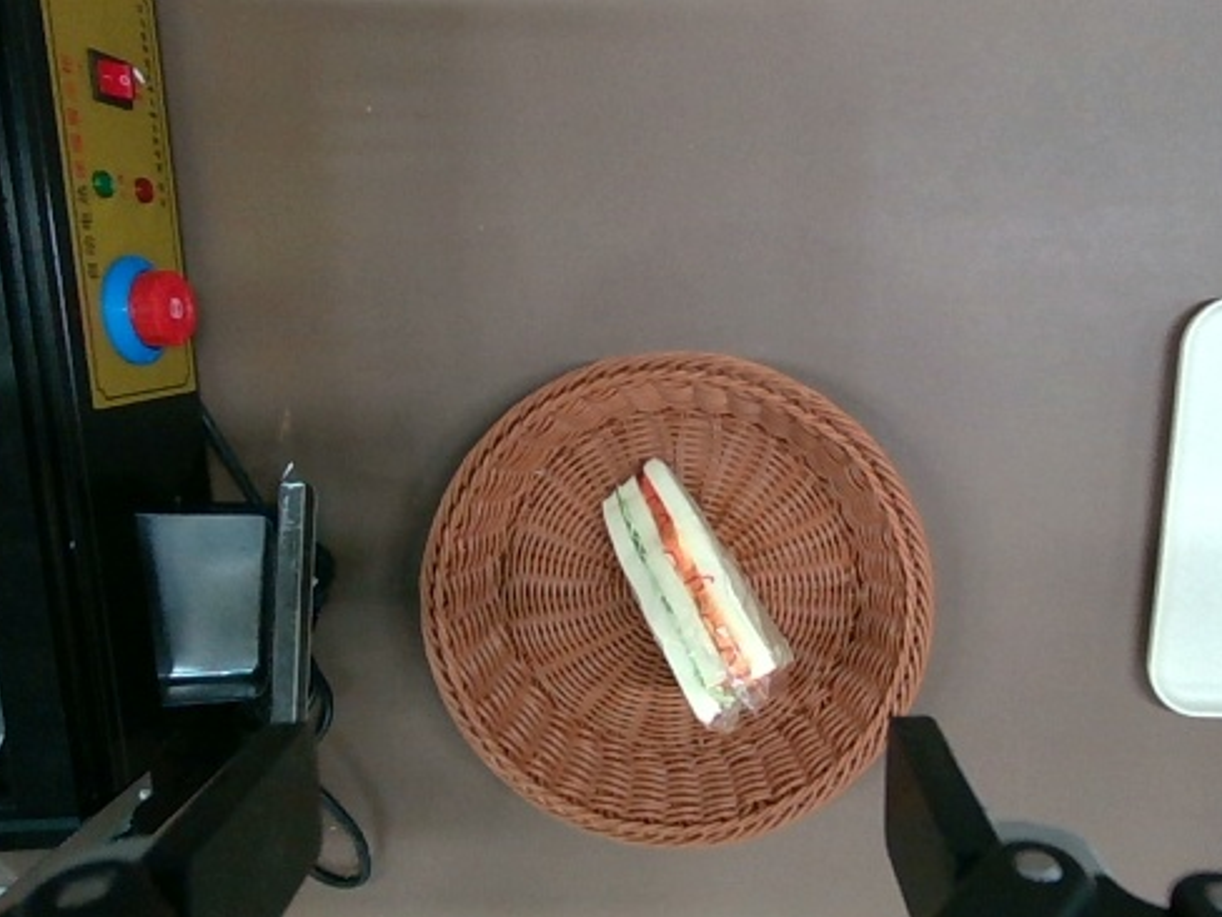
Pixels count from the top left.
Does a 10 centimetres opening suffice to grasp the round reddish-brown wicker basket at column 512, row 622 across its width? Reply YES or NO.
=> NO
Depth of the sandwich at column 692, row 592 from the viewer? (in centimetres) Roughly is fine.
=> 51
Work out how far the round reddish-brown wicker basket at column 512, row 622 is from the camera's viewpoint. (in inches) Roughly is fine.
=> 24
